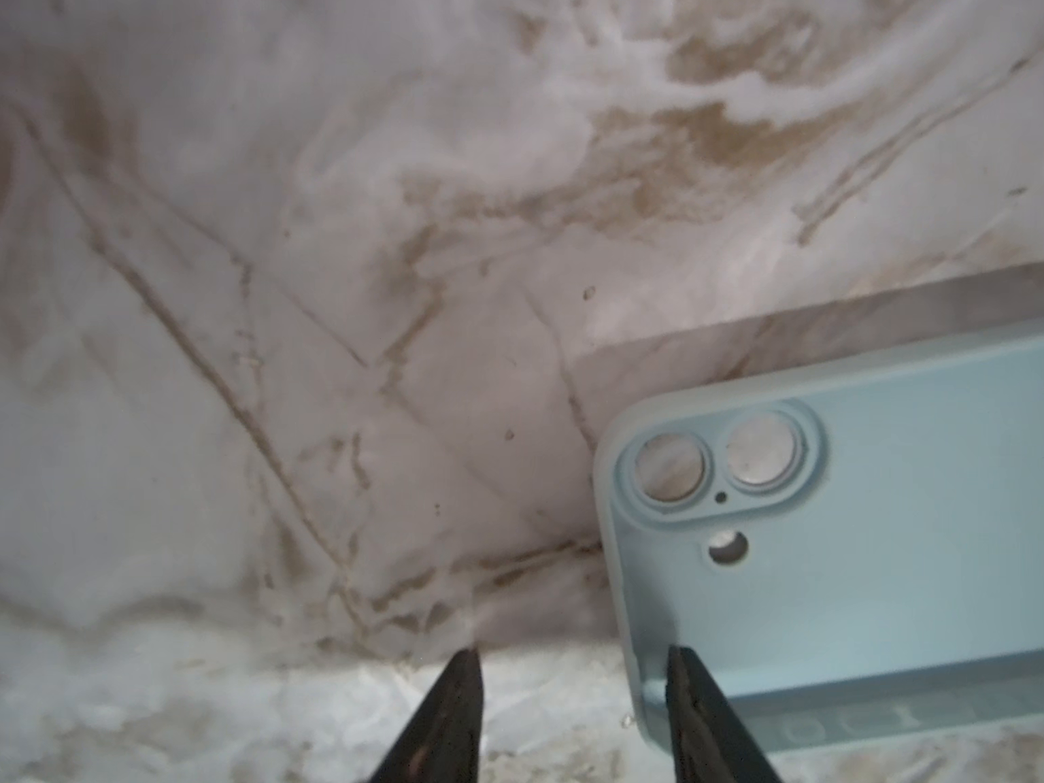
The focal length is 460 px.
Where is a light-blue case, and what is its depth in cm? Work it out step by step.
Position in the image: (983, 554)
Edges: (908, 345), (977, 722)
Apparent span = √((977 - 908)² + (722 - 345)²) = 383 px
True span ≈ 8.0 cm
Distance from the camera = focal length × true span / apparent span = 460 × 8.0 / 383 = 9.6 cm
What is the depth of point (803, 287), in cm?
8.1
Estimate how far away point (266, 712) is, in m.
0.107
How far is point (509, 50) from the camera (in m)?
0.074
